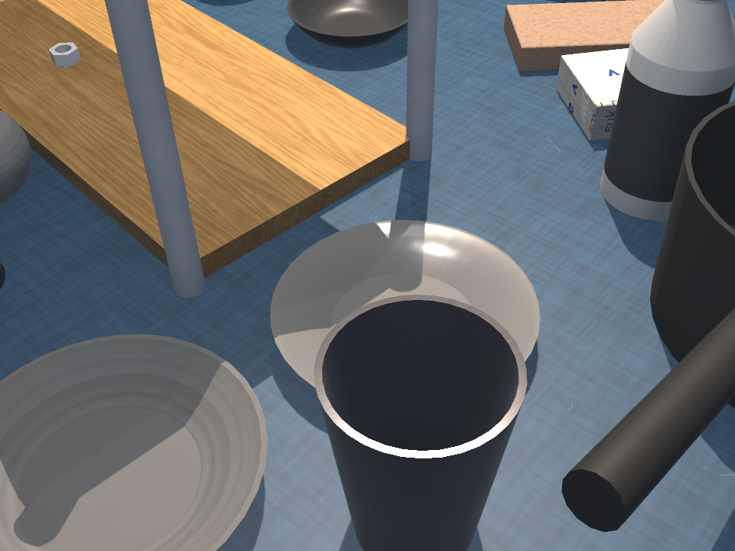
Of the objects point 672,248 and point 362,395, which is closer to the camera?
point 362,395

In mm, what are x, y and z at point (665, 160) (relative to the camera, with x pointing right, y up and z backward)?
(177, 68, -505)

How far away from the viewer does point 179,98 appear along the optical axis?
0.622 metres

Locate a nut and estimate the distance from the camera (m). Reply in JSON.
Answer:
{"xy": [64, 54], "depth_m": 0.651}

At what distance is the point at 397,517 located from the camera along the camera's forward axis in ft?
1.065

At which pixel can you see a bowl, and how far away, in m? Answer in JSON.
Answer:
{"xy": [350, 21], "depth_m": 0.730}

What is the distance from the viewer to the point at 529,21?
687 millimetres

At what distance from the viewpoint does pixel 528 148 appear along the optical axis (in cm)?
59.6

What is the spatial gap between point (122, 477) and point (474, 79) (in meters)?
0.413

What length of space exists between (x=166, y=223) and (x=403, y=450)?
22.3 cm

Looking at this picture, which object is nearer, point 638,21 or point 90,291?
point 90,291

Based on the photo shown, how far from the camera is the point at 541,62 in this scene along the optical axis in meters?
0.666

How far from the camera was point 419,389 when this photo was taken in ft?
1.217

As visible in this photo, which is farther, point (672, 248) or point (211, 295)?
point (211, 295)

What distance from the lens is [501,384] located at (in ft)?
1.095

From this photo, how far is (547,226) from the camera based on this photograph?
21.04 inches

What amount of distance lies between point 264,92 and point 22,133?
0.562ft

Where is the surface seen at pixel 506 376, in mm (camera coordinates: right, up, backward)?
(53, -39, -329)

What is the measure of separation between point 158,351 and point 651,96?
30.6 centimetres
